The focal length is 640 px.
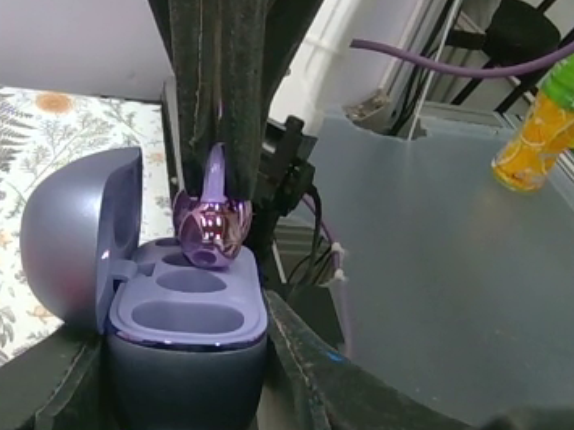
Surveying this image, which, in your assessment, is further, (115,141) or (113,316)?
(115,141)

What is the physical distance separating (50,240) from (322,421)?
0.163 feet

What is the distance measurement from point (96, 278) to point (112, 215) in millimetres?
15

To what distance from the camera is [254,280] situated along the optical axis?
0.412 ft

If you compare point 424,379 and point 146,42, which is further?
point 146,42

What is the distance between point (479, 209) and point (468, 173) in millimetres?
73

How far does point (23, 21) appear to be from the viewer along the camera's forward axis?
26.99 inches

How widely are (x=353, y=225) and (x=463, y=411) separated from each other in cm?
22.3

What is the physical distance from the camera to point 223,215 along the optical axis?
0.130 metres

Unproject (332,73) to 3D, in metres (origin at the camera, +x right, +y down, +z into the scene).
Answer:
(0.032, -0.105, 0.483)

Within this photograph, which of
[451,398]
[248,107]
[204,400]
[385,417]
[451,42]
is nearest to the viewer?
[385,417]

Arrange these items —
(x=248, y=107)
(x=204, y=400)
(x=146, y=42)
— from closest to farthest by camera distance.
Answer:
(x=204, y=400), (x=248, y=107), (x=146, y=42)

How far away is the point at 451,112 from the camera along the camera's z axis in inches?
36.91

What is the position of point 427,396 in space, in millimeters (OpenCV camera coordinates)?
(113, 149, 535)

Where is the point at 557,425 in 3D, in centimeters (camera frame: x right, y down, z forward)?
(1.4, 1.1, 3.6)

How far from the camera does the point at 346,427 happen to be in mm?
70

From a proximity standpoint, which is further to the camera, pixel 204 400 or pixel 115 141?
pixel 115 141

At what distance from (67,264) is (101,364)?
0.82 inches

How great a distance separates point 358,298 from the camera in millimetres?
601

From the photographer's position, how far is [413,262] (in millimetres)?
664

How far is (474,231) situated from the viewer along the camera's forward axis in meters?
0.739

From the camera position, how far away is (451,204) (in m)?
0.771
